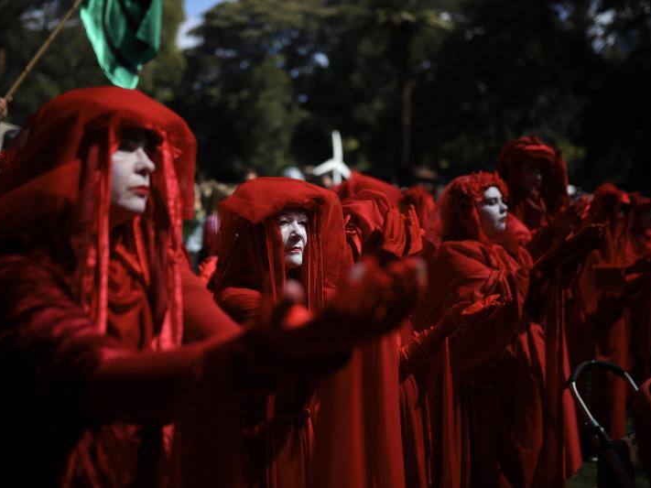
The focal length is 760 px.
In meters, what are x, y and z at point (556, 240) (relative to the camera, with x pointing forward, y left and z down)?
(5.76, -1.75, -0.03)

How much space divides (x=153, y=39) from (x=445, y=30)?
42.5 meters

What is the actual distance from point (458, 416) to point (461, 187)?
5.08ft

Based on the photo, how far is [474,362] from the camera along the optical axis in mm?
4884

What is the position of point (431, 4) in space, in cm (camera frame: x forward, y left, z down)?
(5003, -699, -1581)

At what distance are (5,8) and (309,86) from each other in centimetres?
4718

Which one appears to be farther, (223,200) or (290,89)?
(290,89)

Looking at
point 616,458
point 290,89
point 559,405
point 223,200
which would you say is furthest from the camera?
point 290,89

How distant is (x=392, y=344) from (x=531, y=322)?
6.85 ft

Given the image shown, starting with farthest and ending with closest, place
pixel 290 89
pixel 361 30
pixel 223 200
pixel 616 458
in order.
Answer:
pixel 290 89
pixel 361 30
pixel 223 200
pixel 616 458

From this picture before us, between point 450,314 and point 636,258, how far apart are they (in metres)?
5.09

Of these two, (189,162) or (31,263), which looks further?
(189,162)

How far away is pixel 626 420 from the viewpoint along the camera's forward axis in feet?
27.3

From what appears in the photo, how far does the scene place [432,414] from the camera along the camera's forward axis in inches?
186

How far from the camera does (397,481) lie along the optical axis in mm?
3508

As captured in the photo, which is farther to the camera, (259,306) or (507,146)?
(507,146)

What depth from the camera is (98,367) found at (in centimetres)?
181

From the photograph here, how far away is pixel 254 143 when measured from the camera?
169 feet

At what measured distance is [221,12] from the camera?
68.0 metres

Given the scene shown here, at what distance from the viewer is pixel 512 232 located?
592cm

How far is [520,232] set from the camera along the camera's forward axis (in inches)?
254

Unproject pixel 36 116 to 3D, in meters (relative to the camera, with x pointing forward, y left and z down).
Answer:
(2.18, 0.84, -0.37)

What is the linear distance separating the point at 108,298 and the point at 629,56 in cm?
2564
